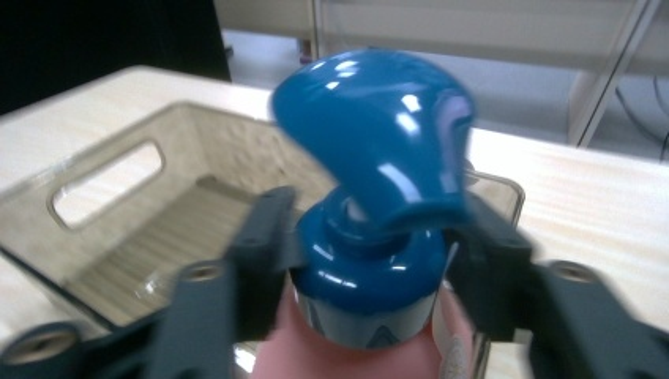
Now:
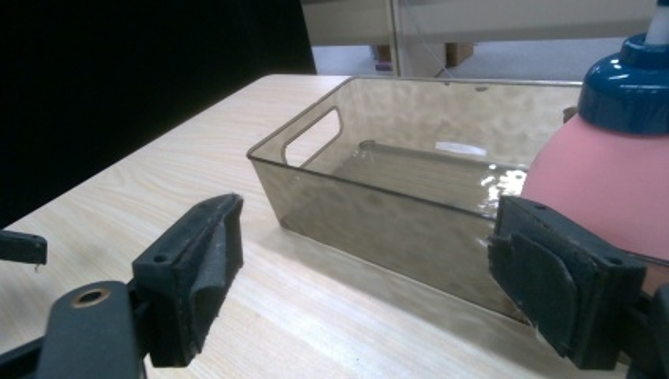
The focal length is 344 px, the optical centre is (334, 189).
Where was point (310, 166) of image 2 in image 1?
[103, 220]
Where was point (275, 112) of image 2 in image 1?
[121, 122]
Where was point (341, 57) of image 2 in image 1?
[267, 46]
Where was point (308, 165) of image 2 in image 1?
[100, 219]
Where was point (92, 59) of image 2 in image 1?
out of view
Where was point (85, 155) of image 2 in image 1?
out of view
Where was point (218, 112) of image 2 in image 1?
[53, 113]
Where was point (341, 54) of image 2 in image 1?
[267, 42]
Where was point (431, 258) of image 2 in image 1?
out of view
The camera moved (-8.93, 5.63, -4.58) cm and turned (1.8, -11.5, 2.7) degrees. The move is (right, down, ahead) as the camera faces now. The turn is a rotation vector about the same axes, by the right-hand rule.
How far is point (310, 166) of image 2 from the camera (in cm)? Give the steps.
In image 1: (103, 220)
Lens distortion: small
Corrected for the turn = (103, 220) rotated by (-1.8, 11.5, -2.7) degrees = (193, 235)
Shift in x = 193 − 310 = -117 px
Pixels from centre = 193 − 334 = -141 px
Depth = (focal length × move right − pixels from centre × move ahead) / shift = (344 × (-8.93) − (-141) × (-4.58)) / (-117) = (-3071.92 − 645.78) / (-117) = -3717.7 / (-117) = 31.8 cm
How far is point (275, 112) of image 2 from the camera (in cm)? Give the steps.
In image 1: (121, 122)
Lens distortion: small
Corrected for the turn = (121, 122) rotated by (-1.8, 11.5, -2.7) degrees = (205, 146)
Shift in x = 205 − 275 = -70 px
Pixels from centre = 205 − 334 = -129 px
Depth = (focal length × move right − pixels from centre × move ahead) / shift = (344 × (-8.93) − (-129) × (-4.58)) / (-70) = (-3071.92 − 590.82) / (-70) = -3662.74 / (-70) = 52.3 cm
